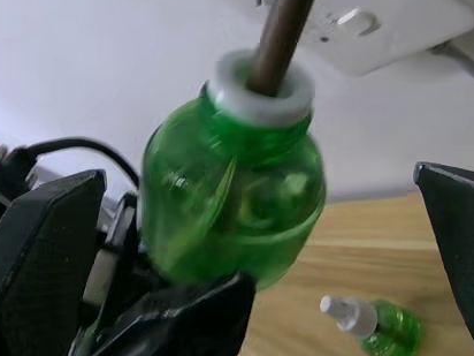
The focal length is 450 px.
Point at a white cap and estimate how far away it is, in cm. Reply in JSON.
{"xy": [354, 313], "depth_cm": 35.0}
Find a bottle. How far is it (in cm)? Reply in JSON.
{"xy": [388, 330], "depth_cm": 35.3}
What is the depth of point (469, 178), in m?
0.086
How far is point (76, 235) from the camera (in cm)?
8.6
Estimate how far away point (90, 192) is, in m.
0.095
